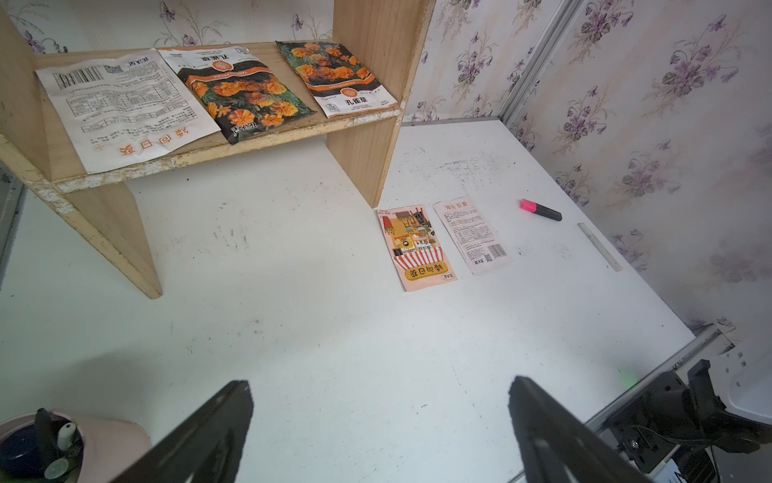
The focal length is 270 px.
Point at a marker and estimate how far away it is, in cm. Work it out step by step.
Position in the image: (539, 210)
Endpoints: (519, 202), (562, 217)
Apparent size = sqrt((562 - 519)^2 + (217 - 202)^2) = 46 px
True size ≈ 11.0 cm
Depth = focal length * true size / apparent size = 270 * 11.0 / 46 = 64.6 cm
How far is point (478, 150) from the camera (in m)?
0.766
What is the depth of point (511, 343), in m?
0.467
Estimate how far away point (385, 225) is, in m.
0.543
